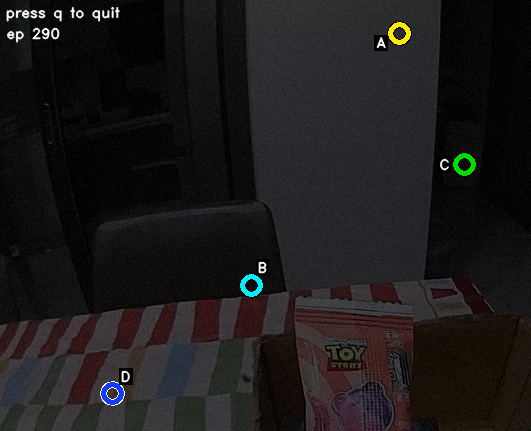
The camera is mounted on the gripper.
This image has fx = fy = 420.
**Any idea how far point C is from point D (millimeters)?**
3412mm

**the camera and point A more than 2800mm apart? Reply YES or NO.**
NO

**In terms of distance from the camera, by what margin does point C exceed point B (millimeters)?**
2515mm

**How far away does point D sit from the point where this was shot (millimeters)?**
490mm

